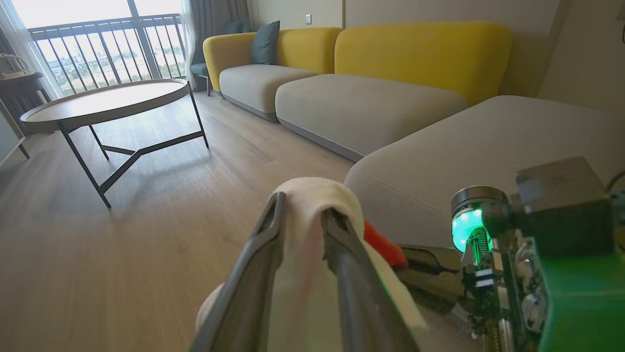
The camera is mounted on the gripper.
Is it the case that pixel [445, 121] is closer to the camera than pixel [348, 47]? (Y/N) Answer: Y.
How far does pixel [348, 47] sit from pixel [219, 59] (m)? A rough figure will do. Tell me briefly. Answer: About 1.5 meters apart.
What distance separates pixel [124, 142] from pixel [445, 121] (m)? A rough figure will do. Tell me briefly. Answer: It comes to 2.2 meters.
Estimate depth: pixel [551, 84]. Answer in m. A rough figure will do. Tell me briefly. Answer: Looks like 1.4 meters.
What's the depth to pixel [124, 142] (m)? A rough figure will do. Tell me briefly. Answer: Approximately 1.9 meters.
What is the depth value of pixel [219, 59] (m)? A rough figure will do. Tell me briefly. Answer: About 2.6 meters.
Find which of pixel [234, 156] and pixel [114, 99] lies farther from the camera. Tell me briefly. Answer: Farther: pixel [234, 156]
